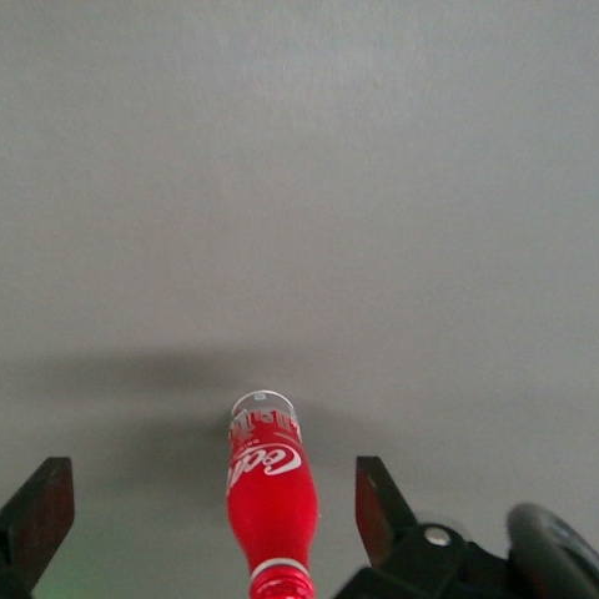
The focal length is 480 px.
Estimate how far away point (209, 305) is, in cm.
35.3
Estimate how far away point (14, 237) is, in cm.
34.0
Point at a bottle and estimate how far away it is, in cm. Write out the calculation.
Position in the image: (273, 511)
Opposite edges: (227, 494), (315, 494)
Apparent span = 315 - 227 = 88 px
Physical span ≈ 4.6 cm
Depth = focal length · physical span / apparent span = 480 · 4.6 / 88 = 25.1 cm
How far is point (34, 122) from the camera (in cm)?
32.4
